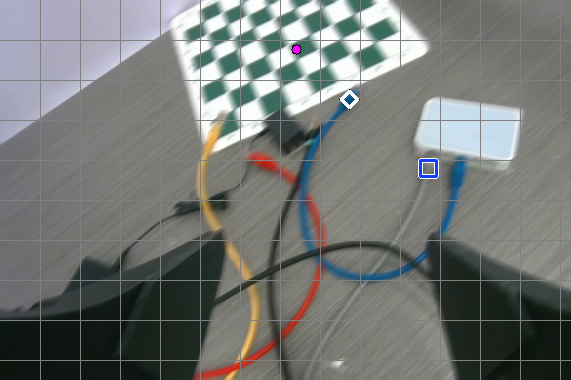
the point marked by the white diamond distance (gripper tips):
333 mm
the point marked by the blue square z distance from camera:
385 mm
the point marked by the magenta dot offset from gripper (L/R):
48 mm left
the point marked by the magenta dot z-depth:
523 mm
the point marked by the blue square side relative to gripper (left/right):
right
